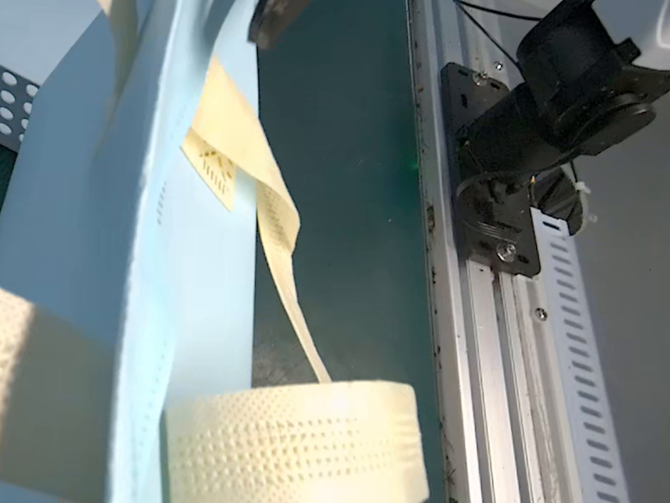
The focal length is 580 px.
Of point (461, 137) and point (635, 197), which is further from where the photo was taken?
point (635, 197)

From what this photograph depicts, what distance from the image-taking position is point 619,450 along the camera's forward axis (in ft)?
1.69

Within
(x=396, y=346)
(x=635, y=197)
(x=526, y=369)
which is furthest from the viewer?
(x=635, y=197)

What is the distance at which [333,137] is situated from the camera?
1.581 feet

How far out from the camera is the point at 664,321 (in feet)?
1.98

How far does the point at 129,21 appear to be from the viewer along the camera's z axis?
0.11 m

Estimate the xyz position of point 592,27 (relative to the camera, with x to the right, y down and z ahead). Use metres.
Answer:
(0.160, -0.143, 0.457)

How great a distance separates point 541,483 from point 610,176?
30.9 centimetres

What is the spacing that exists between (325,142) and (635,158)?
1.158 feet

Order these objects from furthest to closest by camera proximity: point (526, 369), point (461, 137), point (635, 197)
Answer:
1. point (635, 197)
2. point (461, 137)
3. point (526, 369)

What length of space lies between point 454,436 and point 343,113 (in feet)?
0.77

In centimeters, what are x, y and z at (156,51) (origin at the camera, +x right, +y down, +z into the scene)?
(-3.3, -3.6, 10.5)

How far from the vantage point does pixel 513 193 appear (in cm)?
54.4

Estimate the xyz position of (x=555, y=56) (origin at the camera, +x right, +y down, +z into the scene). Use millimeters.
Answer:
(143, -130, 473)

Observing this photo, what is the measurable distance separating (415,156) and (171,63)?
0.43 metres

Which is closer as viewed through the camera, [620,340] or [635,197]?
[620,340]

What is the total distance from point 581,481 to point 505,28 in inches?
15.86

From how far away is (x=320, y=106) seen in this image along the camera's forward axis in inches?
19.19

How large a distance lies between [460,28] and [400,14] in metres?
0.06

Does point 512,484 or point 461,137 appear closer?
point 512,484

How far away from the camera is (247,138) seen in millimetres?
157

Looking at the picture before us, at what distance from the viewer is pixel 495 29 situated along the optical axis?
2.157 ft

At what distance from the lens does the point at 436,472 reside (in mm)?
418
